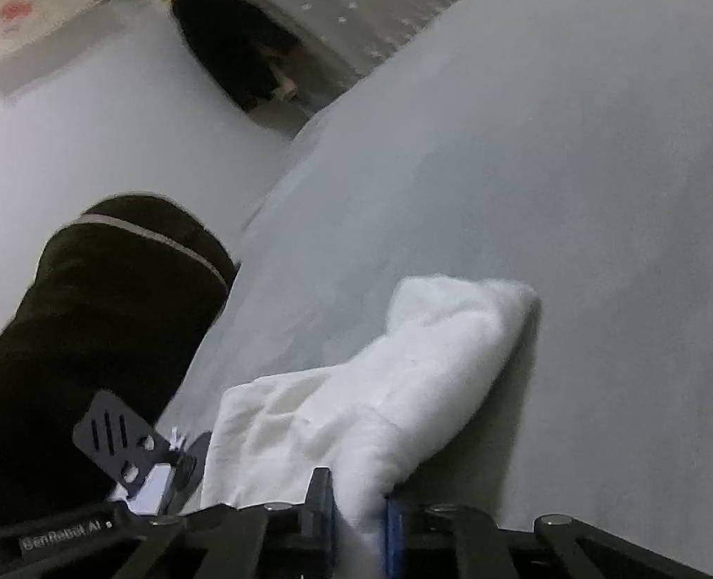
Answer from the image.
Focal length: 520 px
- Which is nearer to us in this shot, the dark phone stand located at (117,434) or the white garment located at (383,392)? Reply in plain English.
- Of the dark phone stand located at (117,434) and the white garment located at (383,392), the camera is closer to the white garment.
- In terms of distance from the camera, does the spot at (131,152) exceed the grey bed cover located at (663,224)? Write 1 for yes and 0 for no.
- 1
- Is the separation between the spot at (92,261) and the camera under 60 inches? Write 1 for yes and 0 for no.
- 1
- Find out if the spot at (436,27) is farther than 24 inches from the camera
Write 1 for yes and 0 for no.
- 1
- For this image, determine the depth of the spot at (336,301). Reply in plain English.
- From the viewpoint of this photo, the spot at (336,301) is 15.5 inches away.
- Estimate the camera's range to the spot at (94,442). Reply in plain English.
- The spot at (94,442) is at a depth of 15.0 inches.
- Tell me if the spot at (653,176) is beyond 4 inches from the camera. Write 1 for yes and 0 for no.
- 1
